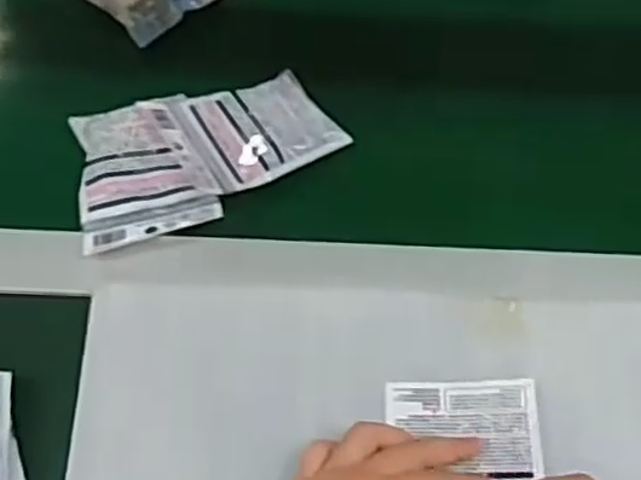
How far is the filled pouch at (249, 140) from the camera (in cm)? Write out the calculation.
Edge pixels: (147, 104), (351, 143)
Actual size ~ 15.7 cm
Size in the image = sqrt((351 - 147)**2 + (143 - 104)**2) = 208 px
Focal length ~ 780 px
Depth = focal length * actual size / size in the image = 780 * 15.7 / 208 = 58.9 cm
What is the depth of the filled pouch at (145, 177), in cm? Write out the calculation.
Edge pixels: (79, 223), (219, 190)
Actual size ~ 10.4 cm
Size in the image = sqrt((219 - 79)**2 + (223 - 190)**2) = 144 px
Depth = focal length * actual size / size in the image = 780 * 10.4 / 144 = 56.3 cm
